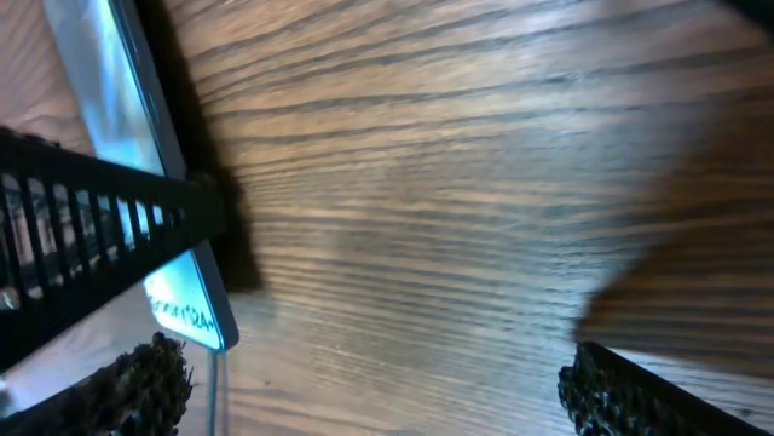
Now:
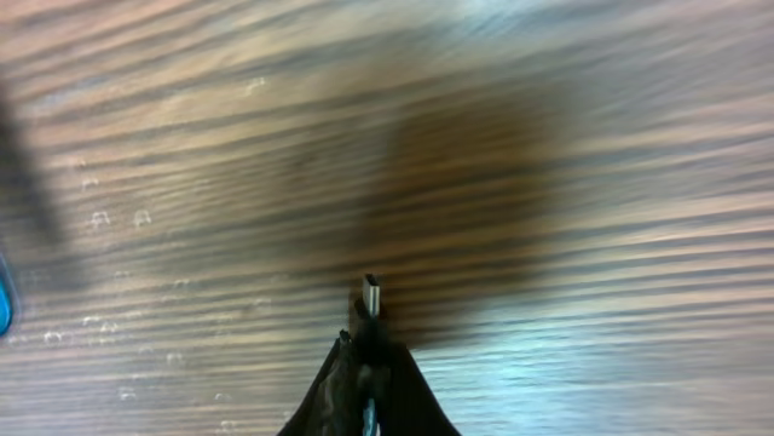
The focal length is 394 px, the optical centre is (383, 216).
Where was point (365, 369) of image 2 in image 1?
on the gripper
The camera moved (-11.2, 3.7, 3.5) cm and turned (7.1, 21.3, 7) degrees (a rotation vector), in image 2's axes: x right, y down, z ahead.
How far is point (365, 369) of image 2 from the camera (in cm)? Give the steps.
Same point in image 1: it moves with the camera, so can't triangulate
Estimated depth ≈ 7.5 cm
